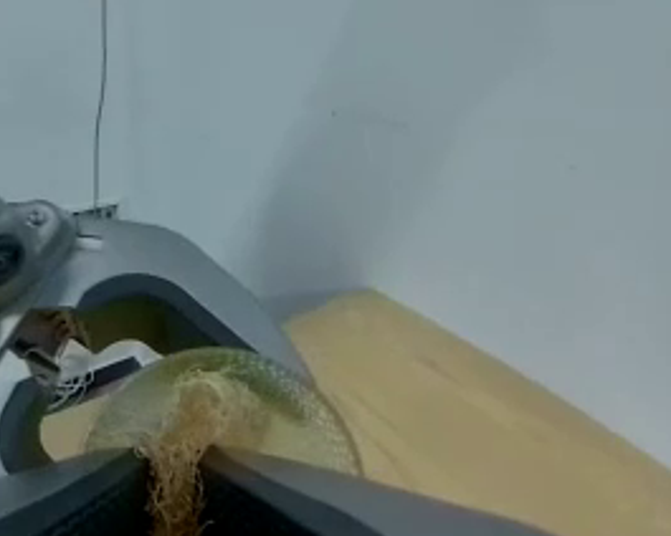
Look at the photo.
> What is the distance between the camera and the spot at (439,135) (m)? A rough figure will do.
Around 0.52m.
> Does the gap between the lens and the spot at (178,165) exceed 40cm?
Yes.
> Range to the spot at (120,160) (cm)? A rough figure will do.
Around 91cm.
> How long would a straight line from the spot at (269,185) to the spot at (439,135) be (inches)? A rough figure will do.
Around 13in.
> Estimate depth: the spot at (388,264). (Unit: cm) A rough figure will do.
Around 62cm.
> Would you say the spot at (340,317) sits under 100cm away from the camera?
Yes.
